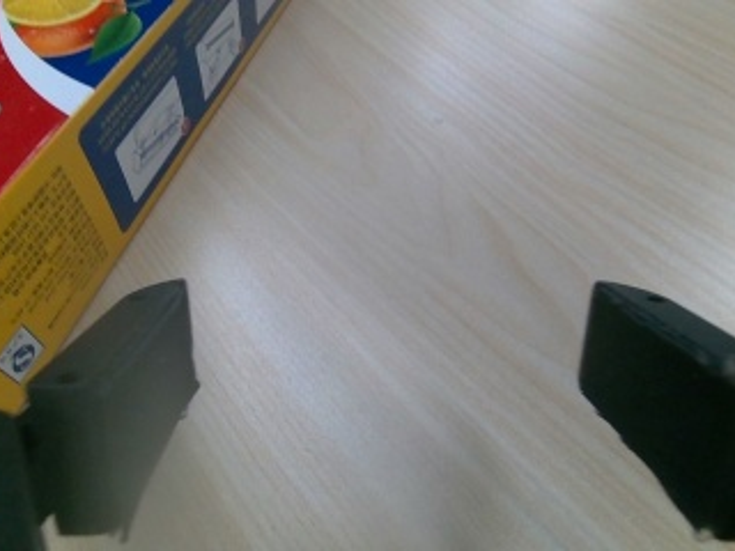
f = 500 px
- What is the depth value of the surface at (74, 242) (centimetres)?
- Estimated at 13.0 cm.
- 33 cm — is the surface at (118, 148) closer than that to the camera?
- Yes
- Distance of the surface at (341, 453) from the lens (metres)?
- Somewhere near 0.131 m.
